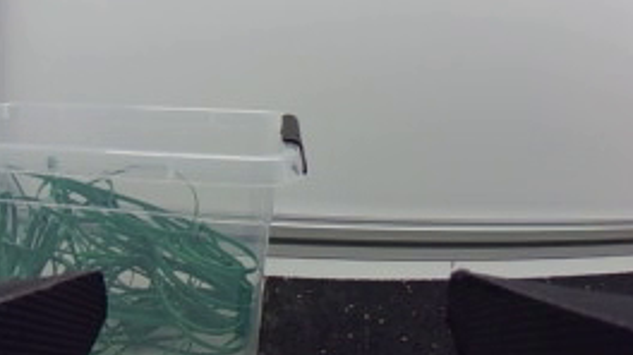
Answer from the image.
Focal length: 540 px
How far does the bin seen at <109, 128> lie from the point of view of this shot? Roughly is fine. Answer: Looks like 46 centimeters.
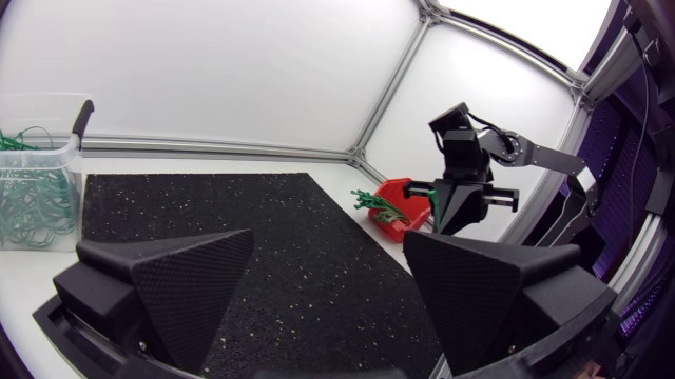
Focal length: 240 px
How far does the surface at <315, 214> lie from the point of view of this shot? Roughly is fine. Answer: Looks like 56 centimeters.
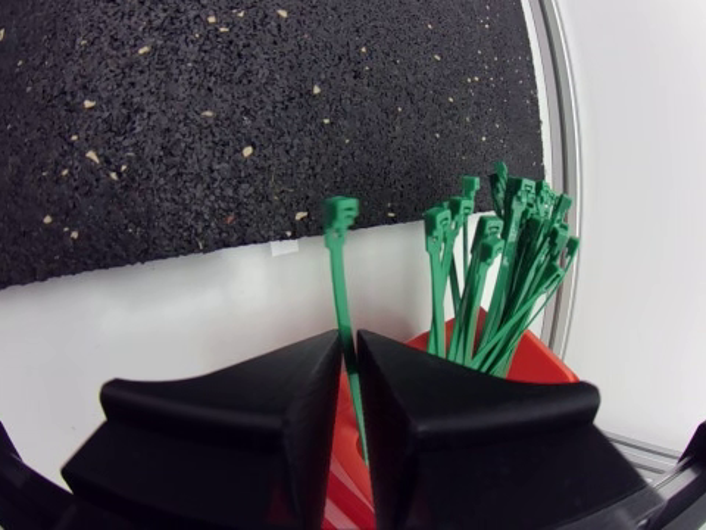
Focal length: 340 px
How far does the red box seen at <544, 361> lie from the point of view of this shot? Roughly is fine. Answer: Looks like 17 centimeters.
